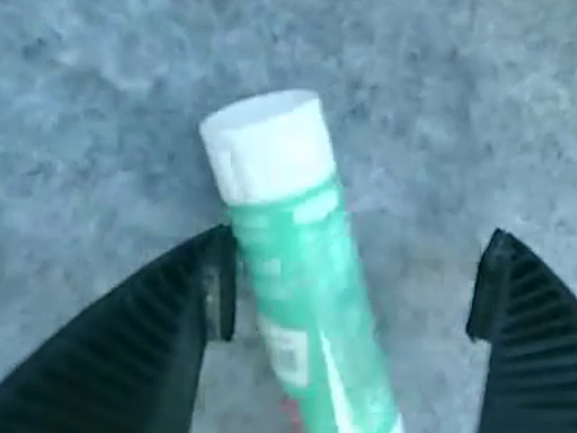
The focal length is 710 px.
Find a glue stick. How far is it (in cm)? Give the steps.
Pixel: (270, 151)
Edge pixels: (257, 312), (363, 284)
Size in the image = √((363 - 257)² + (312 - 284)²) = 110 px
Real size ≈ 1.8 cm
Distance from the camera = focal length × real size / size in the image = 710 × 1.8 / 110 = 11.6 cm
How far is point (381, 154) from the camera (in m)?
0.125
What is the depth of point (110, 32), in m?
0.118
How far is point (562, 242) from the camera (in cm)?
13.0
